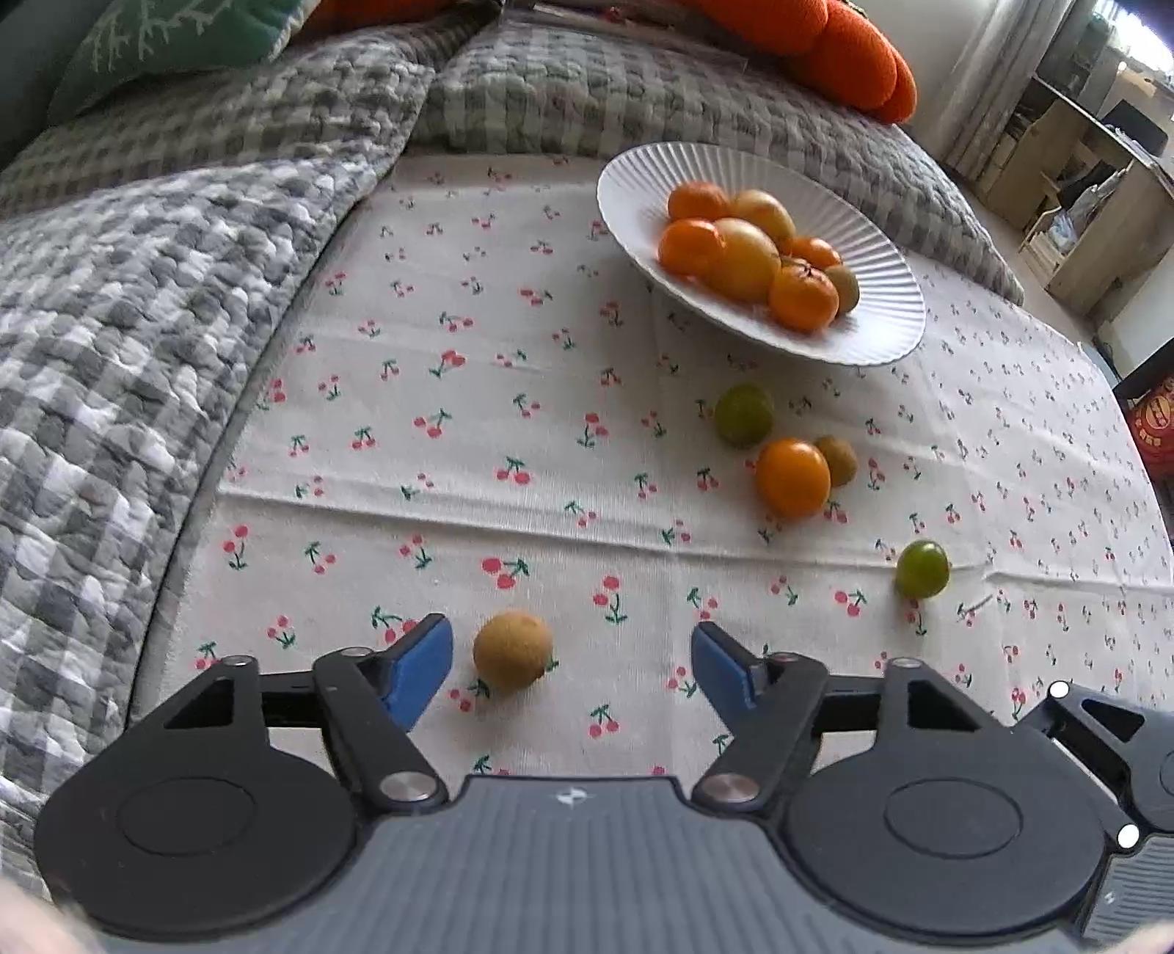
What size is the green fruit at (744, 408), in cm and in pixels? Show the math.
Actual size ≈ 2.9 cm
Opposite edges: (744, 384), (744, 447)
Size in the image = 447 - 384 = 63 px
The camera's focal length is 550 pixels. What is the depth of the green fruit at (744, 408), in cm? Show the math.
Distance = focal length * actual size / size in the image = 550 * 2.9 / 63 = 25.3 cm
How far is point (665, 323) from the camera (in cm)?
27.9
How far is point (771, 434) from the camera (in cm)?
25.5
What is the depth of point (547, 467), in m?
0.228
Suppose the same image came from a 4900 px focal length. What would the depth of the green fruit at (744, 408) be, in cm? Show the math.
Distance = focal length * actual size / size in the image = 4900 * 2.9 / 63 = 225.6 cm
